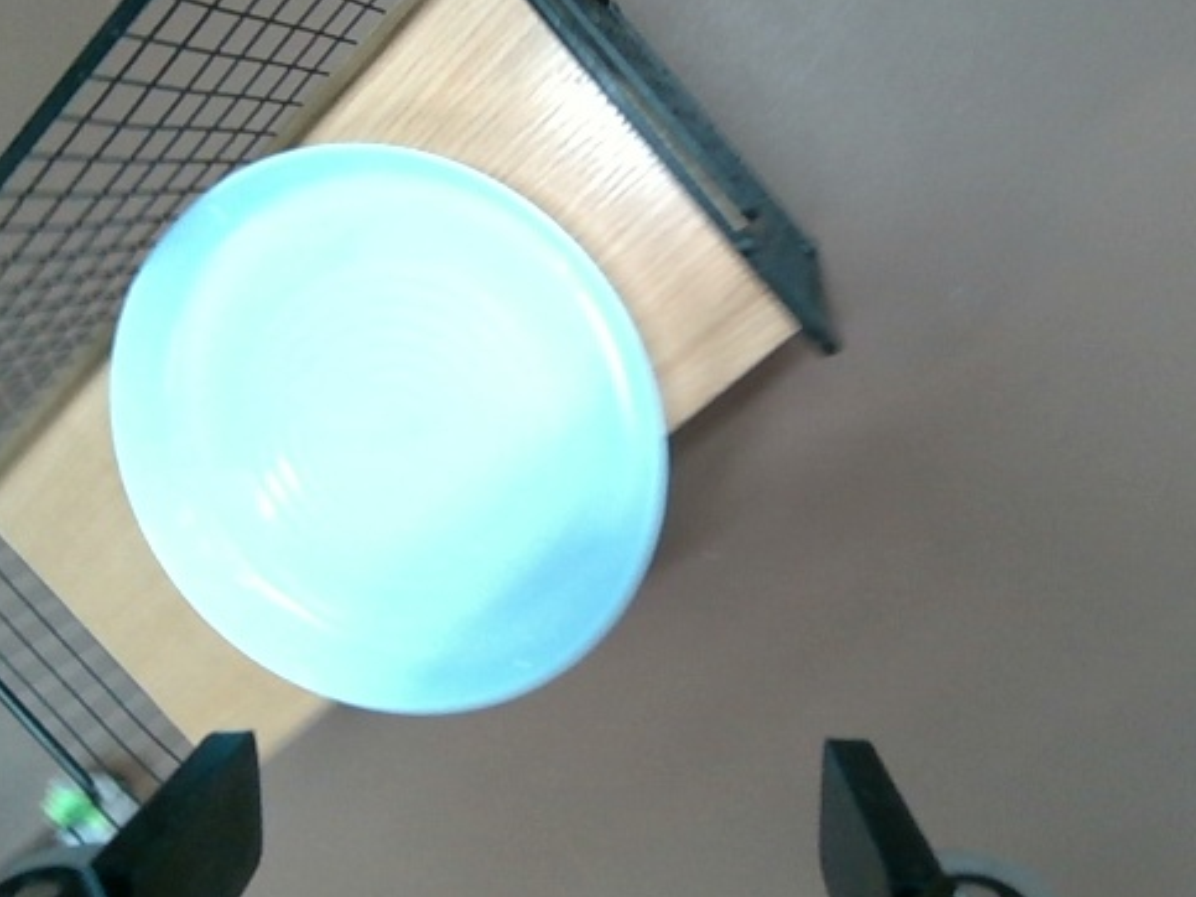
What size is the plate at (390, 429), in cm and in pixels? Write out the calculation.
Physical size ≈ 19.1 cm
Edges: (178, 219), (599, 640)
Apparent size = √((599 − 178)² + (640 − 219)²) = 595 px
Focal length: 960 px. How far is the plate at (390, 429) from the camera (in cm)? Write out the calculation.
Depth = focal length × physical size ÷ apparent size = 960 × 19.1 ÷ 595 = 30.8 cm
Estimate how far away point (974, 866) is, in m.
0.49
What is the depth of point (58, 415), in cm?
35.3
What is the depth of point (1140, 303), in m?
0.41
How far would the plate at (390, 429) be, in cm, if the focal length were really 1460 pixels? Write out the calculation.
Depth = focal length × physical size ÷ apparent size = 1460 × 19.1 ÷ 595 = 46.9 cm
